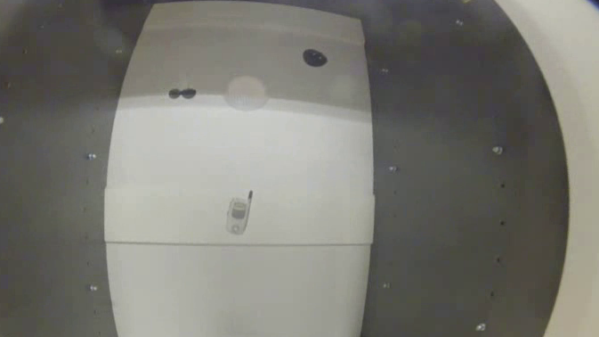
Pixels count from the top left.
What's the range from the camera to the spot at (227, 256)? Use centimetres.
About 34.1 cm.

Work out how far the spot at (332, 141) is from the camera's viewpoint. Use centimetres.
About 41.4 cm.

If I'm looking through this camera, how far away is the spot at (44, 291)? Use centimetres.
About 14.4 cm.

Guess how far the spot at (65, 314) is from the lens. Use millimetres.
About 165 mm.

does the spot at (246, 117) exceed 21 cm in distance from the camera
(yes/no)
Yes.

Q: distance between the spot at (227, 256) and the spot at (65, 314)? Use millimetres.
About 219 mm.

